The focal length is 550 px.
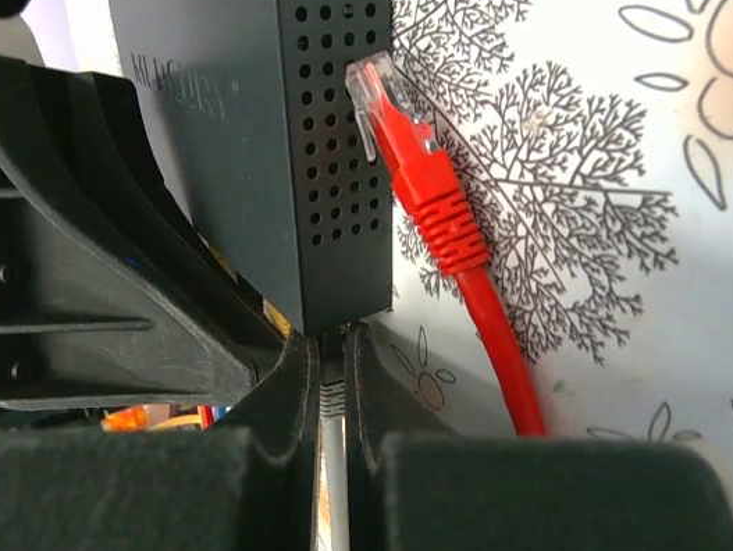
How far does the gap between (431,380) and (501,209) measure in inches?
2.01

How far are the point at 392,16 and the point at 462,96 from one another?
25 millimetres

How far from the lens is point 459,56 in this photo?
96 millimetres

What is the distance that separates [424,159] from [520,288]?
0.029m

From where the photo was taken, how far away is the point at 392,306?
0.138 meters

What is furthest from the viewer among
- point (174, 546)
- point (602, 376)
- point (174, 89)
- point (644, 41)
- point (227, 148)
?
point (174, 89)

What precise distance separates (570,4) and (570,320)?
48 mm

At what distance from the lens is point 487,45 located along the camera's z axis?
0.297 ft

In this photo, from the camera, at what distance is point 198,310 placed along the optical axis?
0.152 metres

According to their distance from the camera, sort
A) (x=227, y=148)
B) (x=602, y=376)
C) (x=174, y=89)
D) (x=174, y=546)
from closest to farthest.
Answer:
(x=174, y=546) → (x=602, y=376) → (x=227, y=148) → (x=174, y=89)

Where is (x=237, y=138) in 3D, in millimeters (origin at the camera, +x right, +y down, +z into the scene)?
(-31, -33, 129)

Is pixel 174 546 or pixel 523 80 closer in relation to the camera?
pixel 174 546

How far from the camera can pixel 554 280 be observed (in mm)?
93

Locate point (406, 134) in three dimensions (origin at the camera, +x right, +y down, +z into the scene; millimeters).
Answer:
(7, -26, 100)

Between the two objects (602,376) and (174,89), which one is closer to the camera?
(602,376)

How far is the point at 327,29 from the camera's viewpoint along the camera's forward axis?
0.335ft

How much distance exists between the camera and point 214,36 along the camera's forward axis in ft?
0.405

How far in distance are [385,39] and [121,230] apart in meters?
0.103

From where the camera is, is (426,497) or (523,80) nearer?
(426,497)

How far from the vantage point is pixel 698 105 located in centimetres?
6.6

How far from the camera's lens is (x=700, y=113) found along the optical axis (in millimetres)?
67

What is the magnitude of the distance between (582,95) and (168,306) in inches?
4.56

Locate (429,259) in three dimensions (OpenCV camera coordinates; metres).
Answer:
(0.014, -0.004, 0.120)
